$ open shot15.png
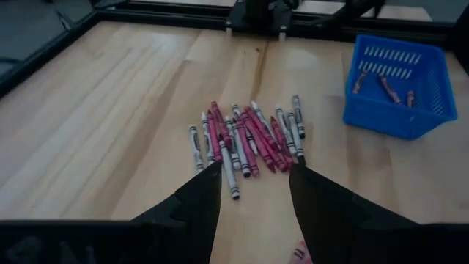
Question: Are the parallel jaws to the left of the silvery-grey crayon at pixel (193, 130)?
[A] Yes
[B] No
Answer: B

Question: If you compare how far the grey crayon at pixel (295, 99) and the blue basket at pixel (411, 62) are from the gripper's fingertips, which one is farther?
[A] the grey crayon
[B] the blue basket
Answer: B

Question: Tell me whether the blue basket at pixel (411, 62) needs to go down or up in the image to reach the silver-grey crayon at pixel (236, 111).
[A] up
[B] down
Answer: B

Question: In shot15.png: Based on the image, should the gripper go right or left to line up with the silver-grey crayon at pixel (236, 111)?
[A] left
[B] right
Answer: A

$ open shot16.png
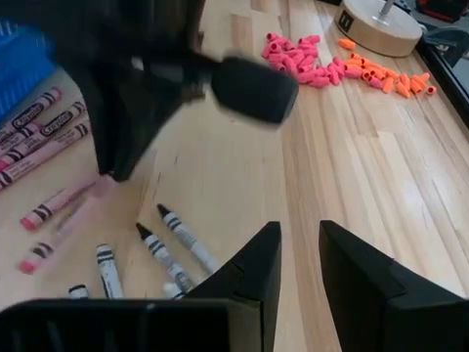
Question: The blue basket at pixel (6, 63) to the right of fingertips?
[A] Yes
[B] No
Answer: B

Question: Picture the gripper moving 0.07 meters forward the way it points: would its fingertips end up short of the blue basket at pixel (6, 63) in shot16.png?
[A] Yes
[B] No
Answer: A

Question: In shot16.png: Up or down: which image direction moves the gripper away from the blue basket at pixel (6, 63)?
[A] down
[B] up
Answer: A

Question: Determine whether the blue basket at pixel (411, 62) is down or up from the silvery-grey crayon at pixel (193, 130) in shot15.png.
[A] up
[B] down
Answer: A

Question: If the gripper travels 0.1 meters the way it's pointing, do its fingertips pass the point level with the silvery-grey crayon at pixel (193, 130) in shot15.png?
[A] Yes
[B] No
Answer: B

